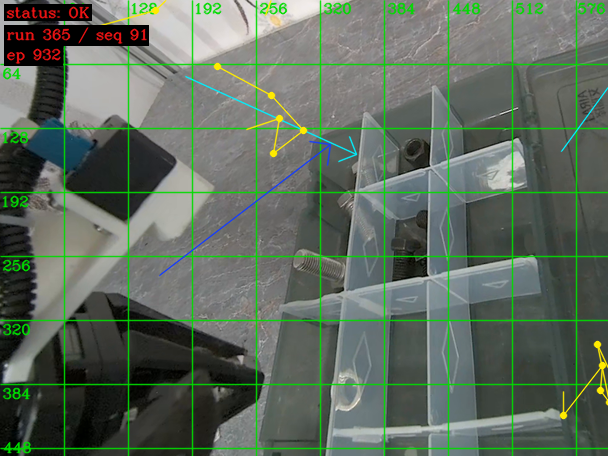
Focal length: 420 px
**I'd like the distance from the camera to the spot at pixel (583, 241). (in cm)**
Approx. 23.3 cm

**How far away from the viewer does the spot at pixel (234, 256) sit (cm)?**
Approx. 49.2 cm

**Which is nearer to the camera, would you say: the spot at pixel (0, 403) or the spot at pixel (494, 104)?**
The spot at pixel (0, 403)

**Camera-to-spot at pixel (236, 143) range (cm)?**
Approx. 59.6 cm

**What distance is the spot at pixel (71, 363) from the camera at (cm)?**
Approx. 18.9 cm

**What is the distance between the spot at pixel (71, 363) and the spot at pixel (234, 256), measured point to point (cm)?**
Approx. 30.4 cm

